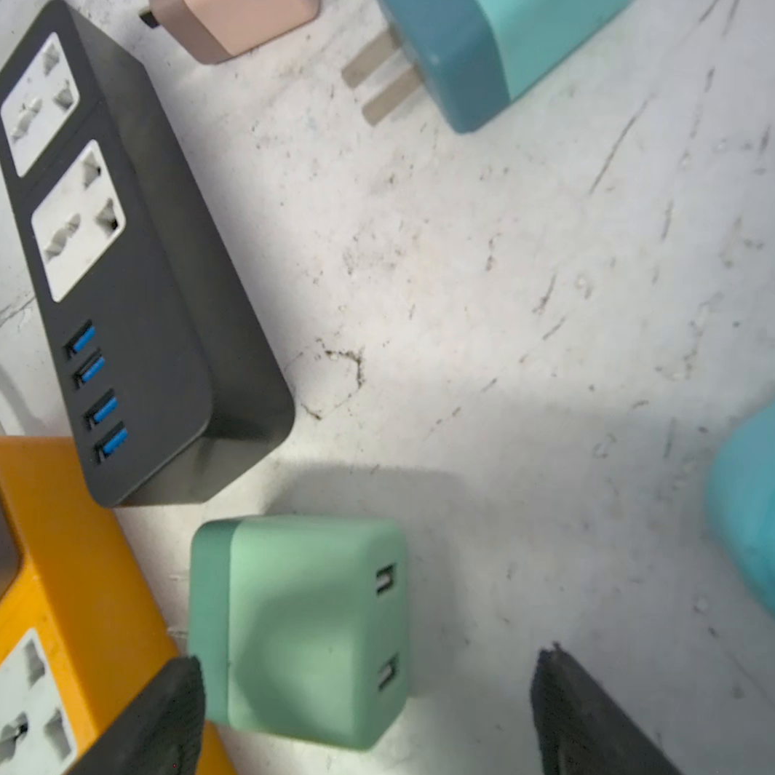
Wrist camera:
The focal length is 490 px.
(1) Choose right or left: where are the gripper jaws relative to the black power strip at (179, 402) in the photo?
A: right B: left
Solution: A
(2) Down or up in the picture: which way must the black power strip go to end up at the green charger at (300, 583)?
A: up B: down
Solution: B
(3) In this photo, is the gripper on the left or the right side of the green charger?
A: left B: right
Solution: B
